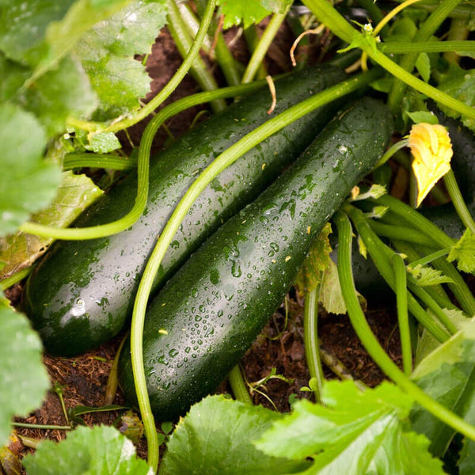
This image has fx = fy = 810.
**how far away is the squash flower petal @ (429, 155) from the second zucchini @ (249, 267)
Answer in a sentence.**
The distance separating the second zucchini @ (249, 267) and the squash flower petal @ (429, 155) is roughly 0.160 m.

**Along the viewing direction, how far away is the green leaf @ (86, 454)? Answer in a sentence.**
In camera coordinates, the green leaf @ (86, 454) has a depth of 0.502 m.

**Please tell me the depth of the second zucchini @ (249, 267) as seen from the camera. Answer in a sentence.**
The depth of the second zucchini @ (249, 267) is 0.600 m.

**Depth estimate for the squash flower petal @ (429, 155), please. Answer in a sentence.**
The distance between the camera and the squash flower petal @ (429, 155) comes out to 0.613 m.

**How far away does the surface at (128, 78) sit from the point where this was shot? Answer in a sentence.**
Relative to the camera, the surface at (128, 78) sits at a depth of 0.535 m.

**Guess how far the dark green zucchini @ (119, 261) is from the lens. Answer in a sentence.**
From the lens, the dark green zucchini @ (119, 261) is about 0.602 m away.

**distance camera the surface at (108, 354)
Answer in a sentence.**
The range from the camera to the surface at (108, 354) is 0.646 m.

